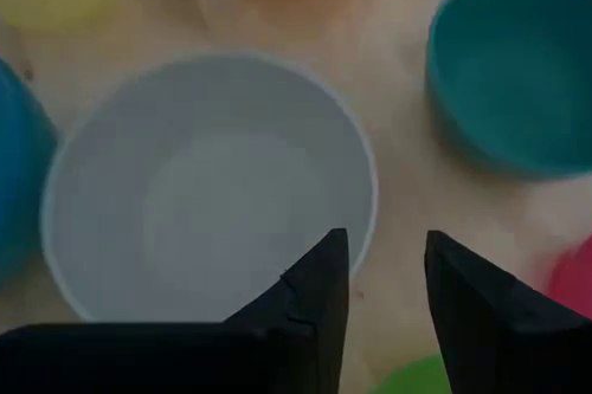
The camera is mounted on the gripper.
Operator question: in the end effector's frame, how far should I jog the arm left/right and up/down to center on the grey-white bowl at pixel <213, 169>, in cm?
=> left by 10.6, down by 3.2
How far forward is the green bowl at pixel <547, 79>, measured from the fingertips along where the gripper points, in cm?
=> 20.7
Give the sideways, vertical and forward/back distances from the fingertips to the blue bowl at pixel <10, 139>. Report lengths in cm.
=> left by 17.5, up by 1.0, forward by 8.5
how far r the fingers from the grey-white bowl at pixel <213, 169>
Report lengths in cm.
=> 19.7
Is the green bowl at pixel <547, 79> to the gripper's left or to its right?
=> right
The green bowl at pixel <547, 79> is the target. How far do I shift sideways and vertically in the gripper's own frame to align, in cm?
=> right by 14.3, up by 2.6
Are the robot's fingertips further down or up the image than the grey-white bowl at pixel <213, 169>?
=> down
